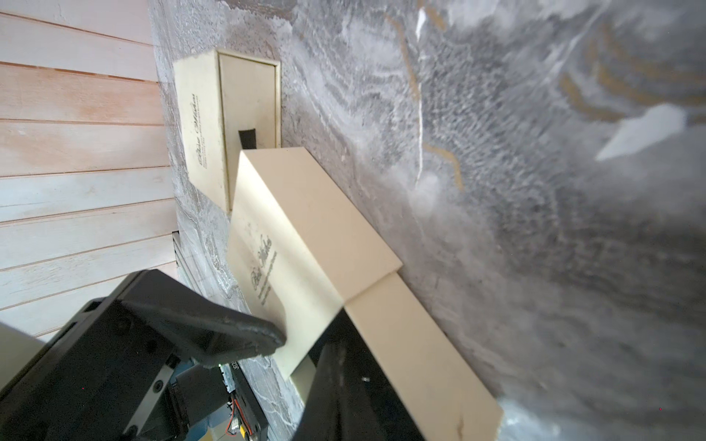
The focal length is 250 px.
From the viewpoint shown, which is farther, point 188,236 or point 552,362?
point 188,236

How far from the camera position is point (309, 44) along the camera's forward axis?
0.388 feet

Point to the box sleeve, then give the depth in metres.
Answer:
(305,244), 0.090 metres

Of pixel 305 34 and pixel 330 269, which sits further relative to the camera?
pixel 305 34

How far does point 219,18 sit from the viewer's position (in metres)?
0.18

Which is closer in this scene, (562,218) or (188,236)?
(562,218)

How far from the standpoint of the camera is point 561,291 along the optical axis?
0.218 ft

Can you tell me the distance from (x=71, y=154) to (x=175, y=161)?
16.5 centimetres

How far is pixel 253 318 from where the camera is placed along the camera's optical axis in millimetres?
117

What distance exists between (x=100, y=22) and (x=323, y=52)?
0.45 metres

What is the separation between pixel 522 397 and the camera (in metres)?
0.08

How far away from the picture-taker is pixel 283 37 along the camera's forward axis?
5.18 inches

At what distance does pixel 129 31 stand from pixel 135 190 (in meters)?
0.24

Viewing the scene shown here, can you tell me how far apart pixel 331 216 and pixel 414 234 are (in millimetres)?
35

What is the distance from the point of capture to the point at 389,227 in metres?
0.10

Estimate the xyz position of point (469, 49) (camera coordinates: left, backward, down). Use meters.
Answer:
(-0.038, -0.071, -0.045)

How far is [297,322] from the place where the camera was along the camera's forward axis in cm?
10.4

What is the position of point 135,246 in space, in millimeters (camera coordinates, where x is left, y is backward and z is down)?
(412, -502, 55)
